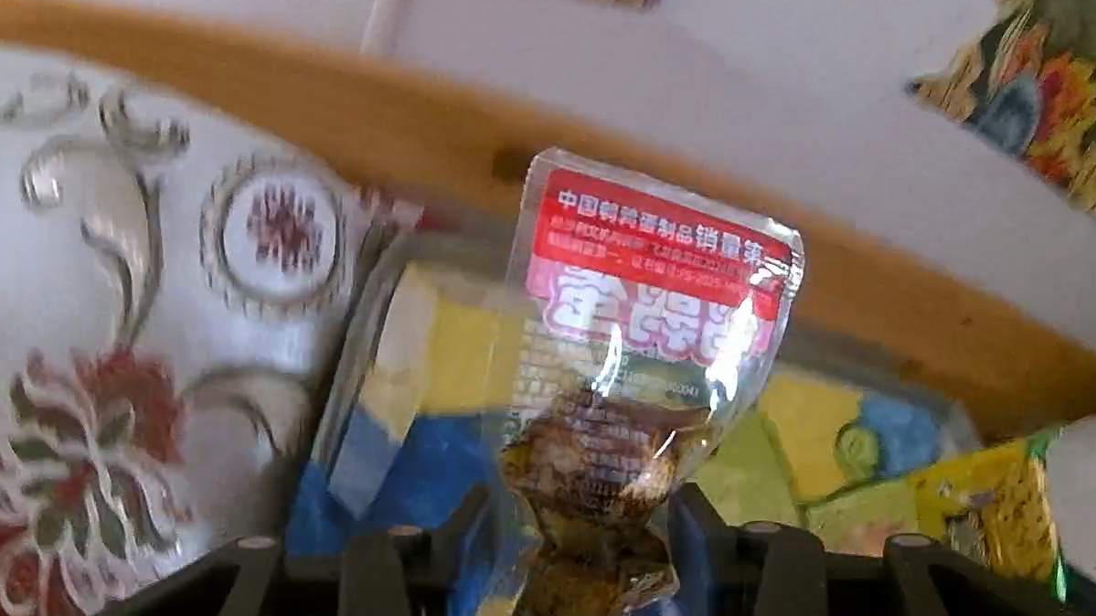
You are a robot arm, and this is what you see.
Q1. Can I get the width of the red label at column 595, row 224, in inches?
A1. About 0.7 inches.

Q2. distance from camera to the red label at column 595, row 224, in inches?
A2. About 5.0 inches.

